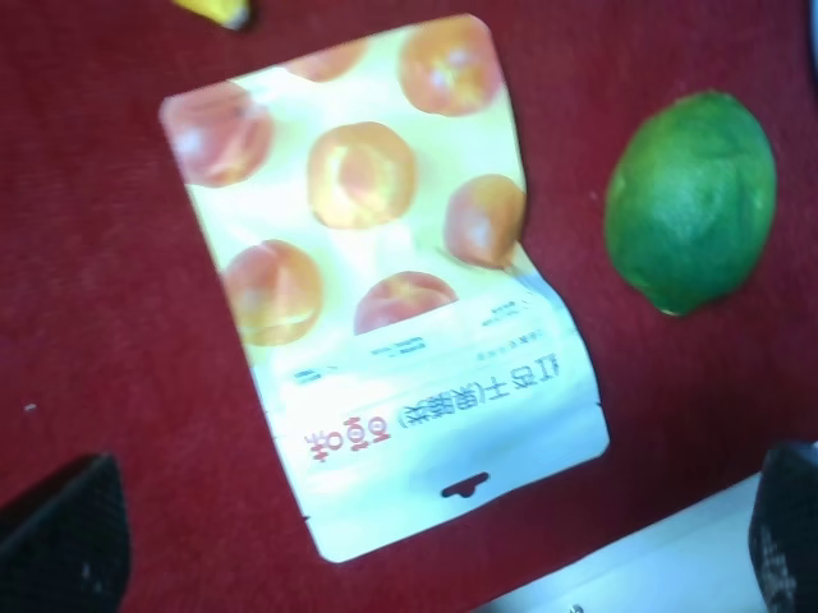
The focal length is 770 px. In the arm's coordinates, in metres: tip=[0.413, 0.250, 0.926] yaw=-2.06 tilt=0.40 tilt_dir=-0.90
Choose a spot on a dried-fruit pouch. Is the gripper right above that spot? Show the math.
Dried-fruit pouch: at (422, 367)
Going straight down, the gripper lands at: (344, 369)
Gap right in the picture ≈ 0.031 m
Gap up in the picture ≈ 0.001 m
Picture right, in the arm's axes = (cos(yaw), sin(yaw)) = (cos(-2.06), sin(-2.06)) = (-0.470, -0.883)
Picture up, in the arm's axes = (-sin(yaw), cos(yaw)) = (0.883, -0.470)
Move = gap right × picture right + gap up × picture up = 0.031 × (-0.470, -0.883) + 0.001 × (0.883, -0.470) = (-0.014, -0.028) m
New position = tip + move = (0.413, 0.250) + (-0.014, -0.028) = (0.399, 0.222) m
Length of the move = √((-0.014)² + (-0.028)²) = 0.031 m
Lined up (within 0.02 m)? 0.031 ≥ 0.02, so no
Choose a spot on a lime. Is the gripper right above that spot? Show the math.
Lime: at (692, 190)
Going straight down, the gripper lands at: (344, 369)
Gap right in the picture ≈ 0.125 m
Gap up in the picture ≈ 0.068 m
Picture right, in the arm's axes = (cos(yaw), sin(yaw)) = (cos(-2.06), sin(-2.06)) = (-0.470, -0.883)
Picture up, in the arm's axes = (-sin(yaw), cos(yaw)) = (0.883, -0.470)
Move = gap right × picture right + gap up × picture up = 0.125 × (-0.470, -0.883) + 0.068 × (0.883, -0.470) = (0.001, -0.142) m
New position = tip + move = (0.413, 0.250) + (0.001, -0.142) = (0.414, 0.108) m
Length of the move = √(0.001² + (-0.142)²) = 0.142 m
Lined up (within 0.02 m)? 0.142 ≥ 0.02, so no
